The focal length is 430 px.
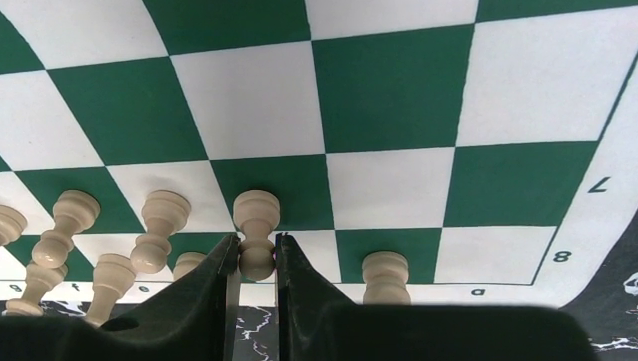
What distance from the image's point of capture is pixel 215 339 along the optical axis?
0.328 ft

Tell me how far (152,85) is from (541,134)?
0.344ft

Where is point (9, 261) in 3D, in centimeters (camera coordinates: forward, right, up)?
(18.7, -14.4, -3.8)

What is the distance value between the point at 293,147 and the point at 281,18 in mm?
40

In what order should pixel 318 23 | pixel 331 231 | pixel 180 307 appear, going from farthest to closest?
pixel 331 231 > pixel 318 23 > pixel 180 307

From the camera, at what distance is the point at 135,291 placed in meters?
0.199

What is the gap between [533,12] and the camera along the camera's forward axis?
0.097 meters

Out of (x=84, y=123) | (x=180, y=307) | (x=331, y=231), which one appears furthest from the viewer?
(x=331, y=231)

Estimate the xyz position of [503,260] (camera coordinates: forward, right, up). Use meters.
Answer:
(0.164, 0.067, -0.029)

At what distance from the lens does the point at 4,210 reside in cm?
15.6

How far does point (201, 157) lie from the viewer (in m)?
0.133

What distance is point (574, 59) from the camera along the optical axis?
105 mm

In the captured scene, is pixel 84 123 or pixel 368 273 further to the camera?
pixel 368 273

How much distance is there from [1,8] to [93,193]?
0.223 feet

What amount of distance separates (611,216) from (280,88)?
112 mm

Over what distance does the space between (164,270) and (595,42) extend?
0.167 meters

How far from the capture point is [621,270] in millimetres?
165

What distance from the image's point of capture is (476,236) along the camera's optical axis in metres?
0.154

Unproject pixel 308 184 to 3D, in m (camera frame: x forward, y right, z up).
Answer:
(0.139, -0.004, -0.001)

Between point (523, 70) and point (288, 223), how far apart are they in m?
0.086

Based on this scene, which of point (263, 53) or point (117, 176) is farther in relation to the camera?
point (117, 176)

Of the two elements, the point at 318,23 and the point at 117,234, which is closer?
the point at 318,23

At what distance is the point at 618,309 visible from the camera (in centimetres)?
18.6
